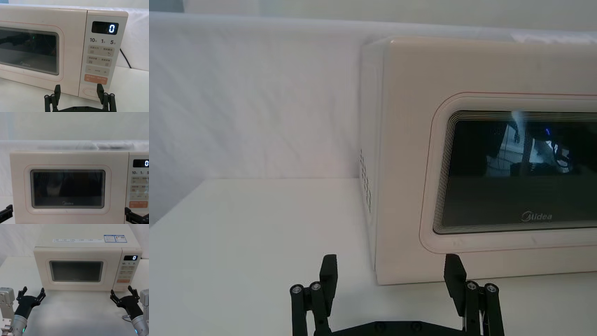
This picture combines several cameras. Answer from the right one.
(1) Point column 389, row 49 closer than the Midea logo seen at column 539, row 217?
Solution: yes
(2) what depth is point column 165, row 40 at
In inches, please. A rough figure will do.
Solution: 18in
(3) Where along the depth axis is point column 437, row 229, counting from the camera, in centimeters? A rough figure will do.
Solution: 28cm
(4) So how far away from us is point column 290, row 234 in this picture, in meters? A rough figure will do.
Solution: 0.39m
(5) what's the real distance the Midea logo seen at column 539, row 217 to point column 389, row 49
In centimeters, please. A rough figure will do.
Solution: 23cm
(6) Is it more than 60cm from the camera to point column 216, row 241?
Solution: no
